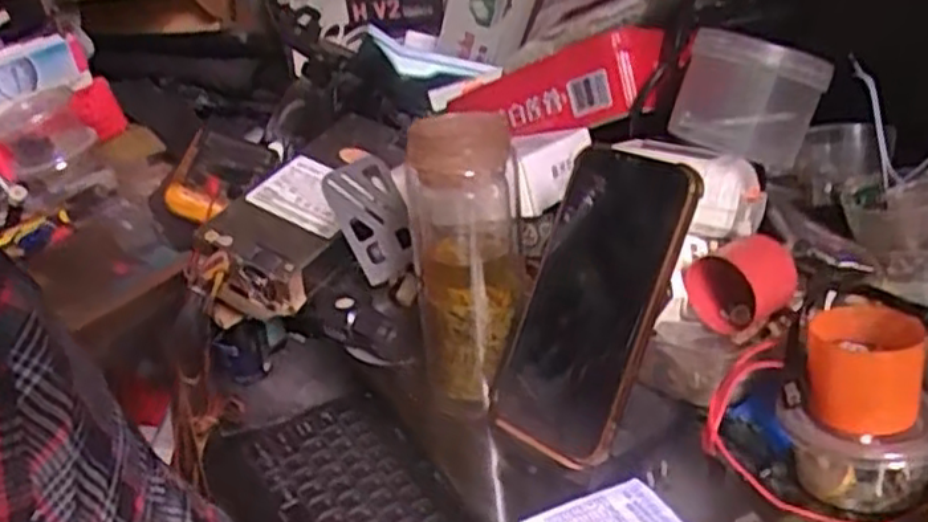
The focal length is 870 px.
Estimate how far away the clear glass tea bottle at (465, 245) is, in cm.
52.2
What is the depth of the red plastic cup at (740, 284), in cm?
48.1
